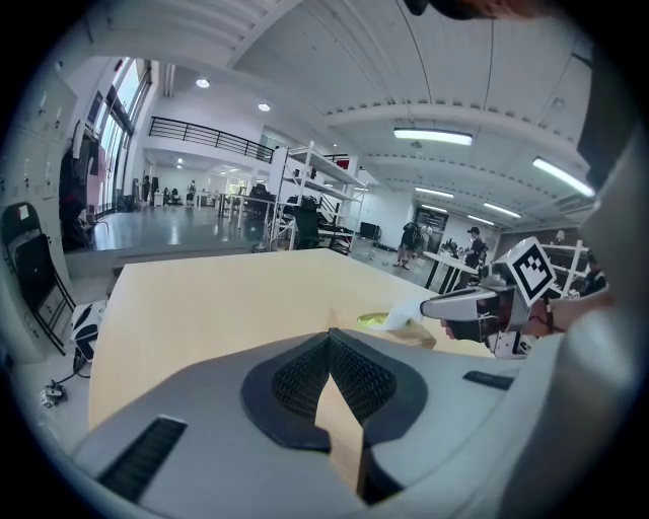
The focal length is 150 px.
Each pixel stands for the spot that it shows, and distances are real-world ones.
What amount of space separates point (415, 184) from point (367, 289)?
563.9 centimetres

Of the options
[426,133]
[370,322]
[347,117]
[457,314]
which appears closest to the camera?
[457,314]

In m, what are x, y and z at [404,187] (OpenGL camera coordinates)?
(2.750, 2.511, -4.713)

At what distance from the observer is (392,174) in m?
4.447

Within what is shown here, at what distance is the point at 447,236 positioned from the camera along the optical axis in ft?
16.094

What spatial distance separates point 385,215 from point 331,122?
12.404 ft

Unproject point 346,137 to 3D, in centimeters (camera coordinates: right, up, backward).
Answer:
(47.2, 272.9, -288.7)

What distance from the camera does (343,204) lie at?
3.787 meters

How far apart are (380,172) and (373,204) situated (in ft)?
3.851

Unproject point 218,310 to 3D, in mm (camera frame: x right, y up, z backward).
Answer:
(-226, -110, -277)

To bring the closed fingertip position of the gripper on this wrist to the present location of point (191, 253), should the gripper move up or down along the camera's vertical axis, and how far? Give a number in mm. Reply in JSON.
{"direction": "up", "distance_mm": 117}

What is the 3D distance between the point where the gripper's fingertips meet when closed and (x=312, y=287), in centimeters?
37.9

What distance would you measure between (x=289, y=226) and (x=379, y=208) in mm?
4153

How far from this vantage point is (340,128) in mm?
2579

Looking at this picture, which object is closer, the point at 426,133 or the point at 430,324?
the point at 430,324

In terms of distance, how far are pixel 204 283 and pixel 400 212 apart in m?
5.822

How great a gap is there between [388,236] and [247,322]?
5.650 metres

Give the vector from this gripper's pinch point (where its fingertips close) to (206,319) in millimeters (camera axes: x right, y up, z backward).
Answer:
(-239, -66, -133)

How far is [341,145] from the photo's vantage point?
2.969 m

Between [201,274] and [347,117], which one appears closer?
[201,274]

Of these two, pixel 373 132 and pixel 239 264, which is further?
pixel 373 132

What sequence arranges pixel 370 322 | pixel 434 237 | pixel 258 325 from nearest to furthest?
pixel 370 322 < pixel 258 325 < pixel 434 237

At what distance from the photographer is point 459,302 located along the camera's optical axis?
15.4cm

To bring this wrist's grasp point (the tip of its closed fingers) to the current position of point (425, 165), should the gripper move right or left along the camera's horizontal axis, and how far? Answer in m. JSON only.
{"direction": "right", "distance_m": 2.358}

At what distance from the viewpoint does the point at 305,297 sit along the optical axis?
1.368ft

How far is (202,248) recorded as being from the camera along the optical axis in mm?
1711

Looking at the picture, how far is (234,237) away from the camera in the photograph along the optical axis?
2.354 meters
